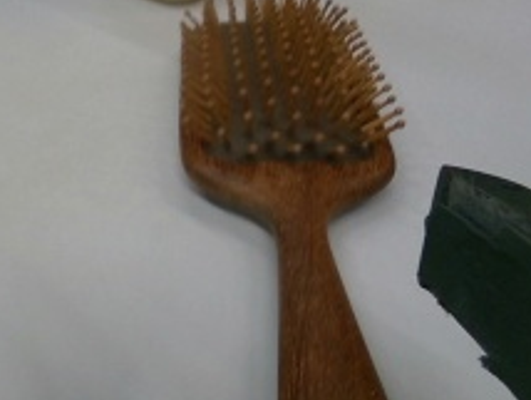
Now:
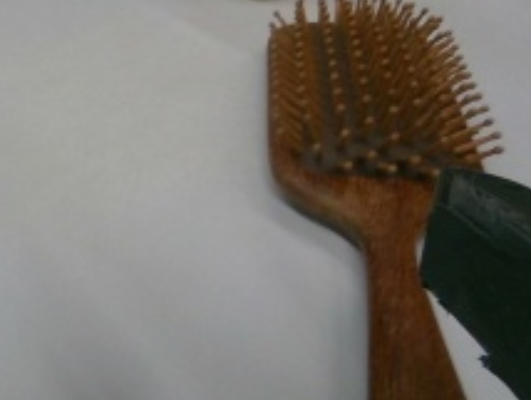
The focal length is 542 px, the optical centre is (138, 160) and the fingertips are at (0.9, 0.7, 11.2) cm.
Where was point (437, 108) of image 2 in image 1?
[341, 88]
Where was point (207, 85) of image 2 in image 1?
[122, 89]
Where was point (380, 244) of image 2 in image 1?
[290, 225]
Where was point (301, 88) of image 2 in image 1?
[205, 77]
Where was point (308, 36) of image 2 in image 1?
[216, 30]
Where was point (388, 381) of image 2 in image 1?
[296, 359]
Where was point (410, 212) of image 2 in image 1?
[320, 192]
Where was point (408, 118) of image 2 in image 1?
[311, 98]
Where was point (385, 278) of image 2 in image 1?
[294, 258]
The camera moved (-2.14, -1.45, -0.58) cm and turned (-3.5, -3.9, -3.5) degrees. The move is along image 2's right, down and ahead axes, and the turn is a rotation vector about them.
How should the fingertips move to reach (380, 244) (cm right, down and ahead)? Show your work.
Match in image 1: (290, 225)
Lens distortion: small
With the camera's turn undone = (290, 225) rotated by (3.5, 3.9, 3.5) degrees = (326, 203)
Parallax in x = 326 − 380 = -54 px
Pixels from centre = 326 − 138 = 188 px
Depth = (focal length × move right − pixels from centre × move ahead) / parallax = (542 × (-2.14) − 188 × (-0.58)) / (-54) = (-1159.88 − (-109.04)) / (-54) = -1050.84 / (-54) = 19.5 cm
Right of the camera = (x − centre x) × depth / focal length = (380 − 138) × 19.5 / 542 = 8.7 cm
Down from the camera = (y − centre y) × depth / focal length = (244 − 160) × 19.5 / 542 = 3.0 cm
Offset = (right, down, depth) − fingertips = (8.7, 3.0, 19.5) − (0.9, 0.7, 11.2) = (7.8, 2.3, 8.3) cm
Between the fingers? no
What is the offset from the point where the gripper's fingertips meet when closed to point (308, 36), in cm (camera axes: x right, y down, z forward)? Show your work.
Match in image 1: (216, 30)
Lens distortion: small
With the camera's turn undone = (216, 30) rotated by (3.5, 3.9, 3.5) degrees = (265, -1)
Parallax in x = 265 − 308 = -43 px
Pixels from centre = 265 − 138 = 127 px
Depth = (focal length × move right − pixels from centre × move ahead) / parallax = (542 × (-2.14) − 127 × (-0.58)) / (-43) = (-1159.88 − (-73.66)) / (-43) = -1086.22 / (-43) = 25.3 cm
Right of the camera = (x − centre x) × depth / focal length = (308 − 138) × 25.3 / 542 = 7.9 cm
Down from the camera = (y − centre y) × depth / focal length = (36 − 160) × 25.3 / 542 = -5.8 cm
Offset = (right, down, depth) − fingertips = (7.9, -5.8, 25.3) − (0.9, 0.7, 11.2) = (7.0, -6.5, 14.1) cm
Between the fingers? no
